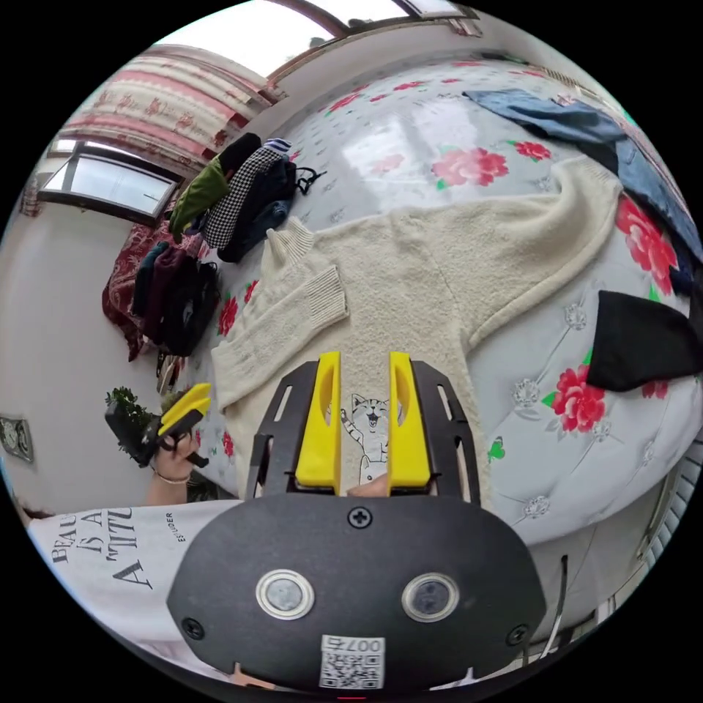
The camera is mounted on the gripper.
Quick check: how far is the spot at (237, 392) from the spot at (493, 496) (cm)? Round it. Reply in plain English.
Somewhere around 64 cm.
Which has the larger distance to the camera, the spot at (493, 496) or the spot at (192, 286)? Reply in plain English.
the spot at (192, 286)
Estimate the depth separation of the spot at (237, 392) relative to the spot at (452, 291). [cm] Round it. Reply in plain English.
Just about 27 cm.
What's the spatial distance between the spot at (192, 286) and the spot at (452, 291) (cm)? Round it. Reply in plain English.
It's about 98 cm.
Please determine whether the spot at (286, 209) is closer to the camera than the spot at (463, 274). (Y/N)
N
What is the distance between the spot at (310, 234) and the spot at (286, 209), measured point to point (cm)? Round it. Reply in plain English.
Approximately 24 cm.
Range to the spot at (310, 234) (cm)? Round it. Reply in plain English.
Estimated at 48 cm.
